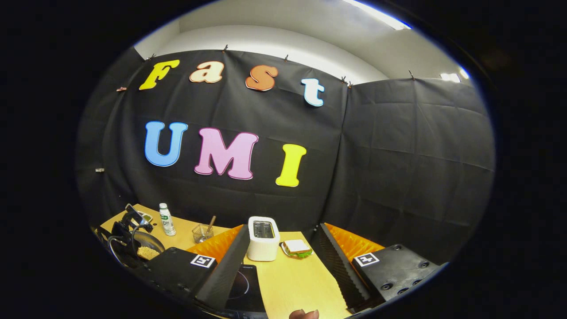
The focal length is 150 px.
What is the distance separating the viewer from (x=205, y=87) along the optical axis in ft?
2.44

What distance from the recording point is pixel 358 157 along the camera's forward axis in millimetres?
956

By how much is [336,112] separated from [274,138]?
611 millimetres

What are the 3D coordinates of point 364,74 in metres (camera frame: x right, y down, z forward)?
(1.129, -1.409, 1.385)

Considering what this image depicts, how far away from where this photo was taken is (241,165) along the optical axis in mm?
873

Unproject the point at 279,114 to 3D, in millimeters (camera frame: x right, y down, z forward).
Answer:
(-33, -385, 933)

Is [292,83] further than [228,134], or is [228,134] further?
[292,83]

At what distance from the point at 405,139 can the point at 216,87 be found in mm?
1328

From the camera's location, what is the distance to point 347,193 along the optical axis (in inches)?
37.99

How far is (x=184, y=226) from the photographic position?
23.32 inches

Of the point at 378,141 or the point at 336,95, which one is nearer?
the point at 378,141

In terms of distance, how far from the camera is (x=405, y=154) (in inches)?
25.54

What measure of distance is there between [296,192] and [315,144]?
1.369ft

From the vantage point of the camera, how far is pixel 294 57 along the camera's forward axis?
3.307ft

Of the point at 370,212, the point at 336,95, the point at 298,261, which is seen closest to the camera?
the point at 298,261

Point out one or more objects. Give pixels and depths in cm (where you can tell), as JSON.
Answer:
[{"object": "pot", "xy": [146, 250]}, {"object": "toaster", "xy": [262, 239], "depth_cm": 47.3}]

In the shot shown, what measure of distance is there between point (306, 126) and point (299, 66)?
0.66 m

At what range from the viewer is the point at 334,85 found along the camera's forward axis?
108.5 cm
